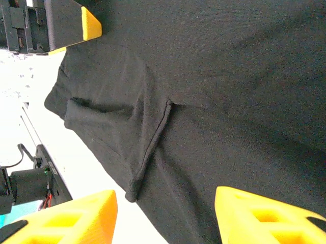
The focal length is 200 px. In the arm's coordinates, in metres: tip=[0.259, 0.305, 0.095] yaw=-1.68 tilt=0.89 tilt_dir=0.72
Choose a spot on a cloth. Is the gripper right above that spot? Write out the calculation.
Cloth: at (229, 102)
Going straight down, the gripper lands at: (234, 176)
Offset right in the picture ≈ 0.001 m
Offset up in the picture ≈ 0.056 m
Picture right, in the arm's axes = (cos(yaw), sin(yaw)) = (cos(-1.68), sin(-1.68)) = (-0.109, -0.994)
Picture up, in the arm's axes = (-sin(yaw), cos(yaw)) = (0.994, -0.109)
Move = offset right × picture right + offset up × picture up = 0.001 × (-0.109, -0.994) + 0.056 × (0.994, -0.109) = (0.056, -0.007) m
Target = tip + move = (0.259, 0.305) + (0.056, -0.007) = (0.315, 0.298) m
Distance to move = √(0.056² + (-0.007)²) = 0.056 m
Lined up (within 0.02 m)? 0.056 ≥ 0.02, so no
